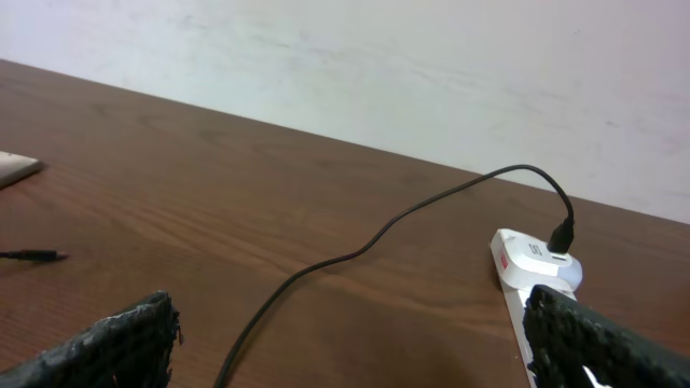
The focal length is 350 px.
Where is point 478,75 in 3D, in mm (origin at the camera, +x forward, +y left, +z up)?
(531, -208, 177)

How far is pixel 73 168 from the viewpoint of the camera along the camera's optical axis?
1.375 ft

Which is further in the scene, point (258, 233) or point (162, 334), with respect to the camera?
point (258, 233)

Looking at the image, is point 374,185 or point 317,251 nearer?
point 317,251

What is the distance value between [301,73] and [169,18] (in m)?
0.24

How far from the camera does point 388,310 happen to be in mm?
312

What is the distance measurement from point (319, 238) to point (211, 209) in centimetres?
12.7

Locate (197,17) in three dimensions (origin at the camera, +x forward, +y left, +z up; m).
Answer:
(0.575, 0.238, 0.289)

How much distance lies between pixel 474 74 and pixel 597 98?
183mm

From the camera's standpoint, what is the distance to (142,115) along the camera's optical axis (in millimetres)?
577

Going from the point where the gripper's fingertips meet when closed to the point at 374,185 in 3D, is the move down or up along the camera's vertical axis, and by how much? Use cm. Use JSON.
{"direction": "up", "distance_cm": 4.4}

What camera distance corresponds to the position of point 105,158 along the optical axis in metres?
0.45

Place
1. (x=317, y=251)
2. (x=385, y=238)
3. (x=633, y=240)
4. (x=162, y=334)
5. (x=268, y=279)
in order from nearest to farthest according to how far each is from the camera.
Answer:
(x=162, y=334) → (x=268, y=279) → (x=317, y=251) → (x=385, y=238) → (x=633, y=240)

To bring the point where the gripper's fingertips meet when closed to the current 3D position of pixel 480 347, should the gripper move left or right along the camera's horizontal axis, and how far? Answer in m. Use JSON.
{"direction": "right", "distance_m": 0.117}

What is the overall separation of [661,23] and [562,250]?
1.237 ft

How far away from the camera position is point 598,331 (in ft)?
0.22

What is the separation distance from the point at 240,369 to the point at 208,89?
521 mm

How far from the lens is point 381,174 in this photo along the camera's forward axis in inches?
21.14

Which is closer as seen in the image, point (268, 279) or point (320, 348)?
point (320, 348)

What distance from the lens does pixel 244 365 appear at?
0.811 ft

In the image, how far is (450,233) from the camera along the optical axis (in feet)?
1.42

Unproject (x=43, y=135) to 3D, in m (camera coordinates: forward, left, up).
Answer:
(0.475, 0.409, 0.078)

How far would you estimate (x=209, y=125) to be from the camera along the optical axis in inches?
23.11

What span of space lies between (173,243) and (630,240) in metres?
0.60

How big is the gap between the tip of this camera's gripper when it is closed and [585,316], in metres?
0.06

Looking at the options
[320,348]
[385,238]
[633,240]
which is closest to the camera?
[320,348]

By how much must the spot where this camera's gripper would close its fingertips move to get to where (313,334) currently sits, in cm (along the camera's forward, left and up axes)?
(18.3, 2.3, -7.9)
